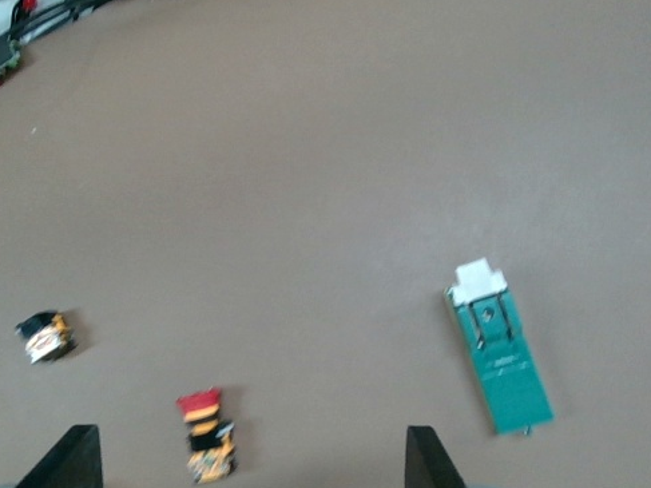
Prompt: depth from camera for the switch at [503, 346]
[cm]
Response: 39.8 centimeters

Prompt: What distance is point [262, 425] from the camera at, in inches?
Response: 17.8 inches

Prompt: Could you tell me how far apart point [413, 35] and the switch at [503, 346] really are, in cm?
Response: 29.0 centimeters

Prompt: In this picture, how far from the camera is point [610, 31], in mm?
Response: 459 millimeters

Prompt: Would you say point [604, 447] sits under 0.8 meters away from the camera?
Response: Yes

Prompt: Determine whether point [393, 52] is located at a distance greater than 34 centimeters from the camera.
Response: Yes

